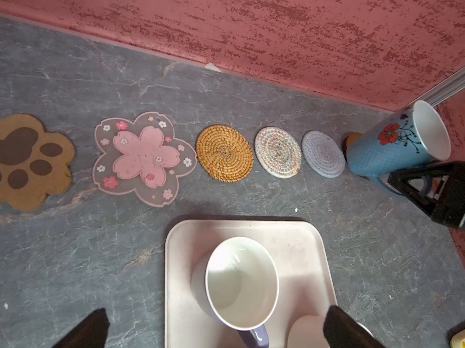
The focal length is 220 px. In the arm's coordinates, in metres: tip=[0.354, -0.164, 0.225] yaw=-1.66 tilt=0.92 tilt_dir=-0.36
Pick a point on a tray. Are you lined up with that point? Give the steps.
Tray: pixel (200, 341)
Spot straight below the gripper: (158, 306)
Error right in the picture: about 0.055 m
Error up in the picture: about -0.039 m
Picture right, in the arm's axes = (cos(yaw), sin(yaw)) = (cos(-1.66), sin(-1.66)) = (-0.089, -0.996)
Picture up, in the arm's axes = (-sin(yaw), cos(yaw)) = (0.996, -0.089)
Move = error right * picture right + error up * picture up = 0.055 * (-0.089, -0.996) + (-0.039) * (0.996, -0.089) = (-0.044, -0.051) m
New position = tip + move = (0.354, -0.164) + (-0.044, -0.051) = (0.310, -0.215) m
Distance to move = sqrt((-0.044)^2 + (-0.051)^2) = 0.067 m
Lined up (within 0.02 m)? 0.067 >= 0.02, so no
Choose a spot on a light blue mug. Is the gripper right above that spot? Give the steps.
Light blue mug: pixel (406, 142)
Spot straight below the gripper: (158, 306)
Error right in the picture: about 0.275 m
Error up in the picture: about 0.177 m
Picture right, in the arm's axes = (cos(yaw), sin(yaw)) = (cos(-1.66), sin(-1.66)) = (-0.089, -0.996)
Picture up, in the arm's axes = (-sin(yaw), cos(yaw)) = (0.996, -0.089)
Move = error right * picture right + error up * picture up = 0.275 * (-0.089, -0.996) + 0.177 * (0.996, -0.089) = (0.152, -0.290) m
New position = tip + move = (0.354, -0.164) + (0.152, -0.290) = (0.506, -0.454) m
Distance to move = sqrt(0.152^2 + (-0.290)^2) = 0.327 m
Lined up (within 0.02 m)? 0.327 >= 0.02, so no
